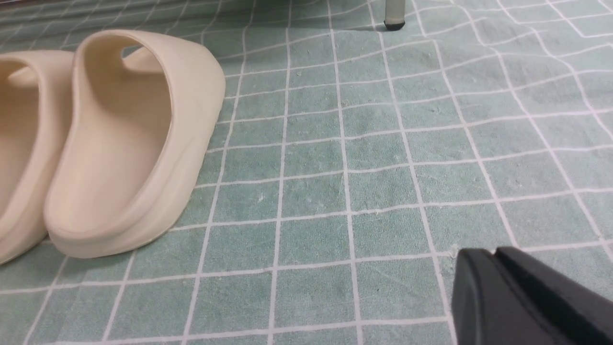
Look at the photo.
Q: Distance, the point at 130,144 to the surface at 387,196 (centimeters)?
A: roughly 20.6 centimeters
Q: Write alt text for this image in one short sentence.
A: Cream open-fronted containers on a green surface with pale grid lines.
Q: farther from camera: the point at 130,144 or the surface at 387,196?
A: the point at 130,144
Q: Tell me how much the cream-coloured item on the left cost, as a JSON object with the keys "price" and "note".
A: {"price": null, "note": "The price can't be told from the photo."}
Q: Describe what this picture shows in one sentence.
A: Cream-coloured, smoothly curved open containers sit at the left of a green surface with a pale grid pattern, with a dark object poking in at the lower right.
